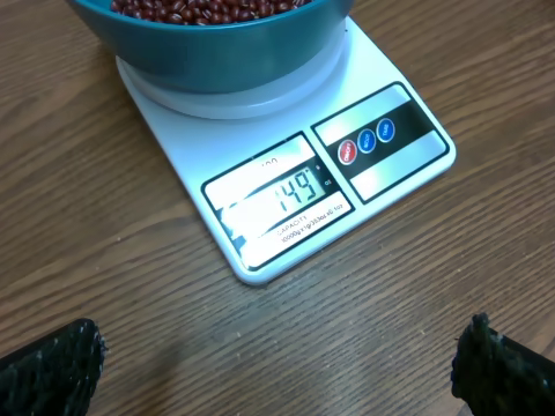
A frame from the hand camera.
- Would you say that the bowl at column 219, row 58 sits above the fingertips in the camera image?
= yes
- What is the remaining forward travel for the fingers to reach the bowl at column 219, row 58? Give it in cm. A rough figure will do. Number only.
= 10
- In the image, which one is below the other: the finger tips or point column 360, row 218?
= the finger tips
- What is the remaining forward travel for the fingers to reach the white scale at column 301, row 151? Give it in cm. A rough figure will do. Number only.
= 14
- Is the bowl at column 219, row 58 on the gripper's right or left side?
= left
